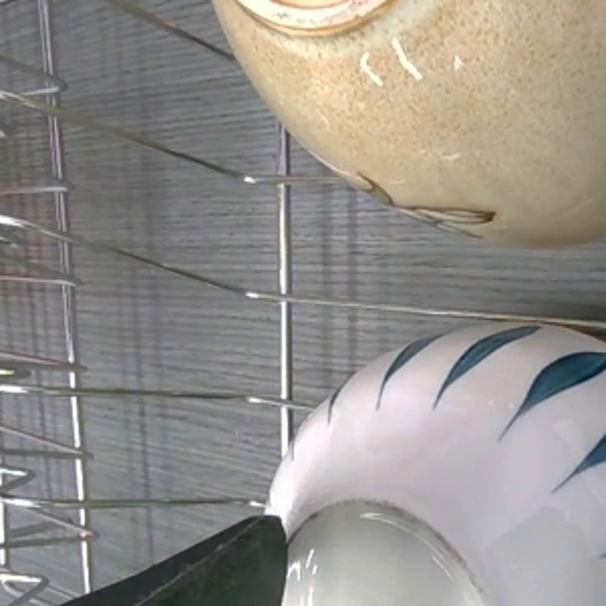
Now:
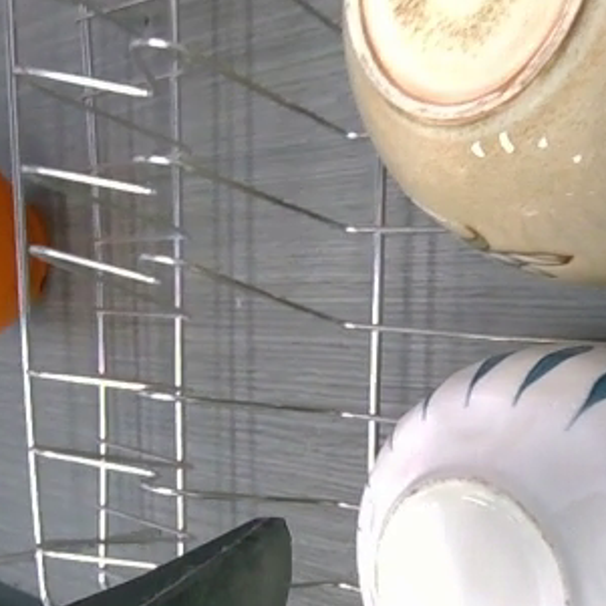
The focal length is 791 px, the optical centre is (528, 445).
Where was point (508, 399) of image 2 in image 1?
[429, 398]
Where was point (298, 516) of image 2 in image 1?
[219, 513]
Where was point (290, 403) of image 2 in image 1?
[203, 386]
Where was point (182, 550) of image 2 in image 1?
[96, 549]
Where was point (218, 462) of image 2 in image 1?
[128, 452]
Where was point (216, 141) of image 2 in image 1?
[102, 80]
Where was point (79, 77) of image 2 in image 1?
out of view
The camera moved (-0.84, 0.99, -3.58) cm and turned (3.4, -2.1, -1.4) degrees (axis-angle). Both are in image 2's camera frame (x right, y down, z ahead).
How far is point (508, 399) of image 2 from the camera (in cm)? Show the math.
Match in image 1: (429, 398)
Lens distortion: small
Corrected for the turn = (429, 398) rotated by (-3.4, 2.1, 1.4) degrees = (459, 443)
Disparity in x = 459 - 508 = -49 px
Pixels from centre = 459 - 528 = -69 px
Depth = (focal length · move right - pixels from centre · move ahead) / disparity = (791 · (-0.84) - (-69) · (-3.58)) / (-49) = (-664.44 - 247.02) / (-49) = -911.46 / (-49) = 18.6 cm
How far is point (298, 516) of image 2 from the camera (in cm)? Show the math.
Match in image 1: (219, 513)
Lens distortion: small
Corrected for the turn = (219, 513) rotated by (-3.4, 2.1, 1.4) degrees = (248, 552)
Disparity in x = 248 - 298 = -50 px
Pixels from centre = 248 - 528 = -280 px
Depth = (focal length · move right - pixels from centre · move ahead) / disparity = (791 · (-0.84) - (-280) · (-3.58)) / (-50) = (-664.44 - 1002.4) / (-50) = -1666.84 / (-50) = 33.3 cm
